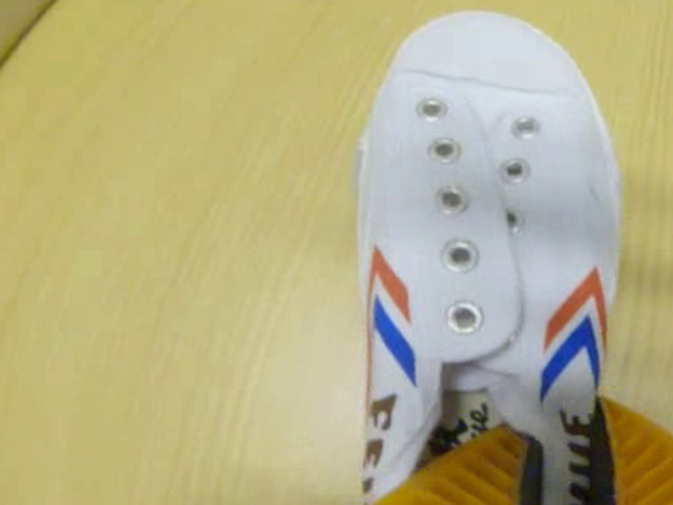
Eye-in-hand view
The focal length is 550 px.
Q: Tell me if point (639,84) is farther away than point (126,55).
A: no
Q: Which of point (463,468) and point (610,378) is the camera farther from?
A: point (610,378)
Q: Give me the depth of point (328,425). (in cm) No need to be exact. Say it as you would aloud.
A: seventeen centimetres
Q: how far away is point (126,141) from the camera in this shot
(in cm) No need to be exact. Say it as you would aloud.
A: twenty-three centimetres
